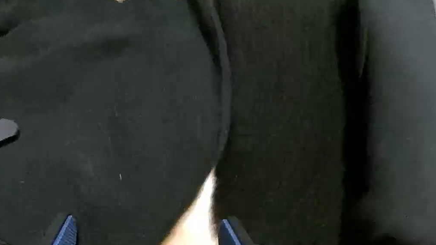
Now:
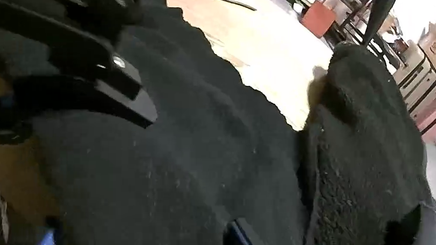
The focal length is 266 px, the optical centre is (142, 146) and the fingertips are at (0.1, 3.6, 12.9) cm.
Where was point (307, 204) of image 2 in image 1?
[216, 59]
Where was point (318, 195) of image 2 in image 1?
[223, 45]
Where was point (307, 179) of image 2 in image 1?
[211, 36]
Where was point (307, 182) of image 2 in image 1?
[211, 39]
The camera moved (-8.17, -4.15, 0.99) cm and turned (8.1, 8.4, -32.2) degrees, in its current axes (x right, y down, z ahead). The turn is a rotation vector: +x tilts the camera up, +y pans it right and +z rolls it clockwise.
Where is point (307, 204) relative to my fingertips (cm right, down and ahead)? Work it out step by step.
Same point in image 1: (216, 59)
Lens distortion: too large to triangulate
Estimated depth: about 17.8 cm
Right of the camera: about 13.2 cm
Down from the camera: about 4.6 cm
From the fingertips = (right, down, depth) - fingertips = (13.2, 4.6, 17.8) - (0.1, 3.6, 12.9) = (13.1, 1.0, 4.9) cm
Between the fingers? no
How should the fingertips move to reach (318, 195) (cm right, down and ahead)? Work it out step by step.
Same point in image 1: (223, 45)
Lens distortion: too large to triangulate
Estimated depth: about 17.7 cm
Right of the camera: about 14.2 cm
Down from the camera: about 4.0 cm
From the fingertips = (right, down, depth) - fingertips = (14.2, 4.0, 17.7) - (0.1, 3.6, 12.9) = (14.1, 0.4, 4.8) cm
Between the fingers? no
